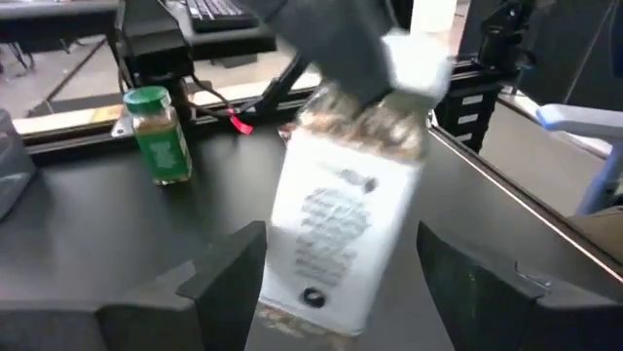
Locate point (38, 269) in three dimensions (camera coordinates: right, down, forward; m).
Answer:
(-0.252, 0.083, 0.285)

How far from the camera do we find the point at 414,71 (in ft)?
0.276

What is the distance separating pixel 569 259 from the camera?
273mm

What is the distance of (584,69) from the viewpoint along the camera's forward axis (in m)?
1.914

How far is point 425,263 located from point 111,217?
0.345m

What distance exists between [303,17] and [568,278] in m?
0.303

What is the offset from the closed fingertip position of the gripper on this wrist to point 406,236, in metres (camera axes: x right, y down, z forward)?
(0.078, 0.036, 0.191)

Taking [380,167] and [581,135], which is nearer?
[380,167]

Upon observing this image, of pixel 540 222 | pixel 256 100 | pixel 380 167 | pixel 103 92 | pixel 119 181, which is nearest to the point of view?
pixel 380 167

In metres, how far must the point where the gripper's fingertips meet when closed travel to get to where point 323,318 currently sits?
0.031

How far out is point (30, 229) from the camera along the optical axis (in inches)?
12.84

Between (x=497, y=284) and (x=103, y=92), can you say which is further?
(x=103, y=92)

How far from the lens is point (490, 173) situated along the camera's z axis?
37.5cm

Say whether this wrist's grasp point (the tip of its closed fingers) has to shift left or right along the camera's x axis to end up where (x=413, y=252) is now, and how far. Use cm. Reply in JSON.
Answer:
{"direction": "right", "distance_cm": 8.0}

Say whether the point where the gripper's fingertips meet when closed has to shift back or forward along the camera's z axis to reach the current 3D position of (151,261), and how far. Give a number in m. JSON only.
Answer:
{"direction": "forward", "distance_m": 0.177}

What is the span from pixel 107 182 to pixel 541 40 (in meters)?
2.719

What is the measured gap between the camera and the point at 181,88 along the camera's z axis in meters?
0.449

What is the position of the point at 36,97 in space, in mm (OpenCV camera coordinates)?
(-2467, -713, 2769)

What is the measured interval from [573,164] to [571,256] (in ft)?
6.062

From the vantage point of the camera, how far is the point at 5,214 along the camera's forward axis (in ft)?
1.134

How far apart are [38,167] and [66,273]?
0.733 ft

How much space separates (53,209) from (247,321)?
0.381 meters

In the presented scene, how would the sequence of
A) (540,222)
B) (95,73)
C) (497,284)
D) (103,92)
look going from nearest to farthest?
1. (497,284)
2. (540,222)
3. (103,92)
4. (95,73)

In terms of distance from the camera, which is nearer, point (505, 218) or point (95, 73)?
point (505, 218)

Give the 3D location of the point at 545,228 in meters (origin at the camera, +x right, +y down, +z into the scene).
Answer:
(0.225, 0.049, 0.303)

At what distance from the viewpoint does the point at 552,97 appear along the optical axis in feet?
7.097

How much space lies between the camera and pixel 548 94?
218.5 centimetres
